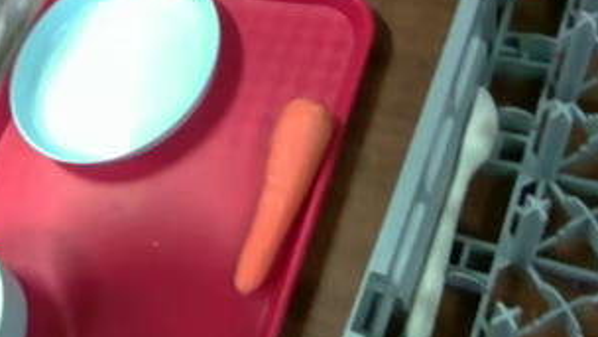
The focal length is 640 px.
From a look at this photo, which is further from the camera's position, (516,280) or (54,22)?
(54,22)

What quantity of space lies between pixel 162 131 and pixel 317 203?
0.135m

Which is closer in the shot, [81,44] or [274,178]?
[274,178]

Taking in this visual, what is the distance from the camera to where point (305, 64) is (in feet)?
1.548

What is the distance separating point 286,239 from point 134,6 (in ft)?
0.822

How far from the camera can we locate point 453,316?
0.376 m

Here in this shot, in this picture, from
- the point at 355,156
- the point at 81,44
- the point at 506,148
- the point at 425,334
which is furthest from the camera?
the point at 81,44

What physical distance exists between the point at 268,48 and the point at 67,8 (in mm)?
189

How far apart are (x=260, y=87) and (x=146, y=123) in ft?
0.299

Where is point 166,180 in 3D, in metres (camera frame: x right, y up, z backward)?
(-0.097, -0.009, -0.458)

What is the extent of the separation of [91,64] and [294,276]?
260 millimetres

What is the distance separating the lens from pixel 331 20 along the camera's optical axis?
1.583 ft

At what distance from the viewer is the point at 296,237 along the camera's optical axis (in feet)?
1.356

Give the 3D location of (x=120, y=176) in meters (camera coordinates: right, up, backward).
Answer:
(-0.134, -0.006, -0.468)

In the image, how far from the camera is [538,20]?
1.432ft

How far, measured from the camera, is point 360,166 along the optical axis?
0.431 metres

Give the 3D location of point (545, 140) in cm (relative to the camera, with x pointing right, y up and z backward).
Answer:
(12.4, 1.4, -34.2)

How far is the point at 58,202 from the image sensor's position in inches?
18.54

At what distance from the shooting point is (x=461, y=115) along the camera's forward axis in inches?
14.41

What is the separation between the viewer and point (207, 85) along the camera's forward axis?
0.471 metres

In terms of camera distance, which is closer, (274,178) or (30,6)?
(274,178)

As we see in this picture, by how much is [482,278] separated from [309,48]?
0.207 metres

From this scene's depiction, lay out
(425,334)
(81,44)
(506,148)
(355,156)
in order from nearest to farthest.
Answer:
(425,334) → (506,148) → (355,156) → (81,44)
